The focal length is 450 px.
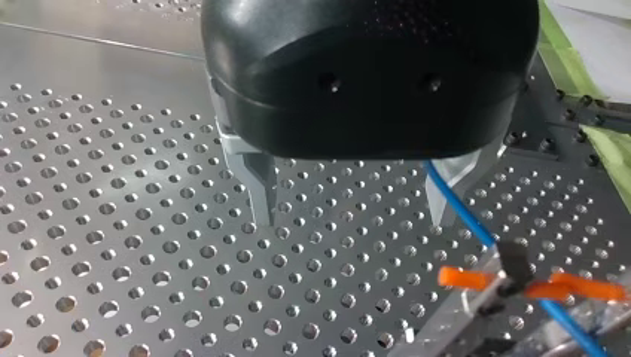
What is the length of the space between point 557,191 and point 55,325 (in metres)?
0.338

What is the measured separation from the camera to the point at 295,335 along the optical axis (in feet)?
0.761

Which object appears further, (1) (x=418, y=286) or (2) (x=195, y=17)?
(2) (x=195, y=17)

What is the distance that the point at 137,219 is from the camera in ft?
0.849

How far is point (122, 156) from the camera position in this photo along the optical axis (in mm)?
286

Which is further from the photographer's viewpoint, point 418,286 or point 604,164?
point 604,164

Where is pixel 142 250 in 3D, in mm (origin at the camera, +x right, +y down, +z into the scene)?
(-97, 32, 247)

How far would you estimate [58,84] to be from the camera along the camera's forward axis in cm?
31.7

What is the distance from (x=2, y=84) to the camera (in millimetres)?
307

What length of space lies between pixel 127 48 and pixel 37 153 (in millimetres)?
124

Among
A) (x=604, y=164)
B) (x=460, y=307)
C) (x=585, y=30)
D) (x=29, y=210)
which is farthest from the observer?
(x=585, y=30)

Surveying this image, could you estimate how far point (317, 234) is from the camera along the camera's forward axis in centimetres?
27.7

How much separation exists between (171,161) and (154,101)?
0.060 meters

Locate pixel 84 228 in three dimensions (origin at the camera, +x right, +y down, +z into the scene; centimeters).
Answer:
(-12.9, 2.0, 24.9)

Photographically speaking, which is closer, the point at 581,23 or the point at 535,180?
the point at 535,180

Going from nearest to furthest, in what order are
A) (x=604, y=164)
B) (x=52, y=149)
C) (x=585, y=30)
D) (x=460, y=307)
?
1. (x=460, y=307)
2. (x=52, y=149)
3. (x=604, y=164)
4. (x=585, y=30)

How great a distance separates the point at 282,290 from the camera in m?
0.247

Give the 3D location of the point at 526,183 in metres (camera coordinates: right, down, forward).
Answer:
(0.156, -0.007, 0.344)

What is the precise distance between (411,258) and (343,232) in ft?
0.147

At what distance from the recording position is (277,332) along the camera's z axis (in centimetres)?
23.2

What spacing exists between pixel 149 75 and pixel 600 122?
1.296 ft

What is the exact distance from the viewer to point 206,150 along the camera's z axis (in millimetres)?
303

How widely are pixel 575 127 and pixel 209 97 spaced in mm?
321
